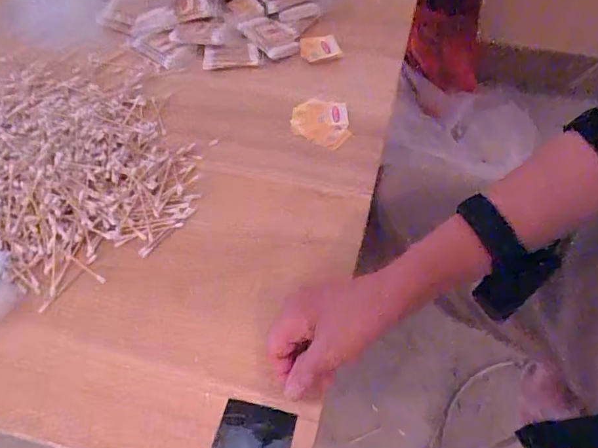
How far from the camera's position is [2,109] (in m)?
0.594

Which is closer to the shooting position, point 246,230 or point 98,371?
point 98,371

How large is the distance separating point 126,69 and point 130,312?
35.5 centimetres

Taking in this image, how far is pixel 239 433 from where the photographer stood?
391 mm

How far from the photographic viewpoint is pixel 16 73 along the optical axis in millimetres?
633

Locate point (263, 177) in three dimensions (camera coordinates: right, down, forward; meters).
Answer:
(-0.040, -0.054, 0.541)

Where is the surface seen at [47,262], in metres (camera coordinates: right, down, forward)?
(-0.248, 0.037, 0.482)

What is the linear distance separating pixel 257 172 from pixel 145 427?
27.8cm

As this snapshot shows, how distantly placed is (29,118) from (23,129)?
2.7 centimetres

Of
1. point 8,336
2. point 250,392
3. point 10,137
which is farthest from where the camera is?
point 10,137

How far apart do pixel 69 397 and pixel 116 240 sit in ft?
0.493

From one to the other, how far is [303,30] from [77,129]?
0.330 m

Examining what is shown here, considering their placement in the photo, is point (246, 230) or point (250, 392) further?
point (246, 230)

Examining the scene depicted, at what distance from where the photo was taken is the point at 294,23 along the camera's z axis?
2.143 ft

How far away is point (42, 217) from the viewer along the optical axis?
0.485 metres

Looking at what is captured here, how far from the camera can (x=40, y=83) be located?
635 millimetres

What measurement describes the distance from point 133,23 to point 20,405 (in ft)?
1.662

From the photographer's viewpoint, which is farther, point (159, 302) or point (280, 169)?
point (280, 169)

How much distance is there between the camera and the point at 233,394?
1.342ft

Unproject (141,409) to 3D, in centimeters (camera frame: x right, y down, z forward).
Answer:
(-13.1, 15.5, 41.1)

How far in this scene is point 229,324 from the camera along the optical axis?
441 mm

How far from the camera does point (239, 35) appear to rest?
0.625 m

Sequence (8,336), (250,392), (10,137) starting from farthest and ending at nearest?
(10,137)
(8,336)
(250,392)
